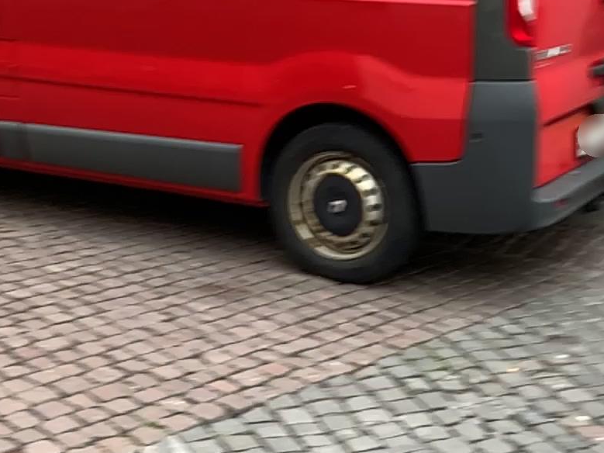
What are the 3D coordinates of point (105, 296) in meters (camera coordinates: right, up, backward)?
(-0.74, -0.26, -4.64)

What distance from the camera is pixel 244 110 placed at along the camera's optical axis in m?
4.82

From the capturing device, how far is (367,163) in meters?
4.70

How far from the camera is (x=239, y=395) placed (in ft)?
12.5

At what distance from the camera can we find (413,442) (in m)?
3.51

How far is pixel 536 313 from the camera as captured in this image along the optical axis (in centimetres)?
467

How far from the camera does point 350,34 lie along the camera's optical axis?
4620 mm

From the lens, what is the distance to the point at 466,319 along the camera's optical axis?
4569 millimetres

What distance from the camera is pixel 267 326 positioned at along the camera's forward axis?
4.40 m

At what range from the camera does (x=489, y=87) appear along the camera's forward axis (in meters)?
4.47

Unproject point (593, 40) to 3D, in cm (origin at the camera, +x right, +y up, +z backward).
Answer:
(109, 69, -465)
